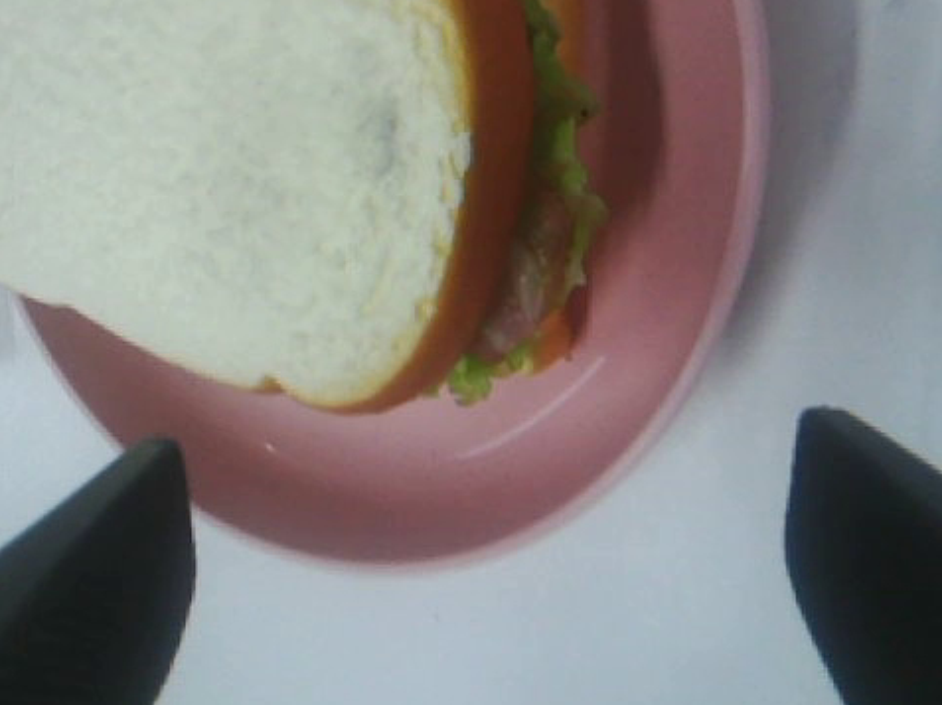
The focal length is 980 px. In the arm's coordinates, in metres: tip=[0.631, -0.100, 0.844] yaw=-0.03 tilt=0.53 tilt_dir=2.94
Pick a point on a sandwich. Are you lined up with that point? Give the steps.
Sandwich: at (214, 117)
Spot straight below the gripper: (673, 302)
Gap right in the image ≈ -0.080 m
Gap up in the image ≈ 0.033 m
Image right, in the arm's axes = (cos(yaw), sin(yaw)) = (cos(-0.03), sin(-0.03)) = (1.000, -0.030)
Image up, in the arm's axes = (-sin(yaw), cos(yaw)) = (0.030, 1.000)
Move = gap right · image right + gap up · image up = -0.080 · (1.000, -0.030) + 0.033 · (0.030, 1.000) = (-0.079, 0.035) m
New position = tip + move = (0.631, -0.100) + (-0.079, 0.035) = (0.552, -0.065) m
Length of the move = √((-0.079)² + 0.035²) = 0.086 m
Lined up (within 0.02 m)? 0.086 ≥ 0.02, so no
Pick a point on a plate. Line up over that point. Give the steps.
Plate: at (668, 198)
Spot straight below the gripper: (673, 302)
Gap right in the image ≈ -0.006 m
Gap up in the image ≈ 0.017 m
Image right, in the arm's axes = (cos(yaw), sin(yaw)) = (cos(-0.03), sin(-0.03)) = (1.000, -0.030)
Image up, in the arm's axes = (-sin(yaw), cos(yaw)) = (0.030, 1.000)
Move = gap right · image right + gap up · image up = -0.006 · (1.000, -0.030) + 0.017 · (0.030, 1.000) = (-0.005, 0.017) m
New position = tip + move = (0.631, -0.100) + (-0.005, 0.017) = (0.626, -0.083) m
Length of the move = √((-0.005)² + 0.017²) = 0.018 m
Lined up before the move (within 0.02 m)? 0.018 < 0.02, so yes
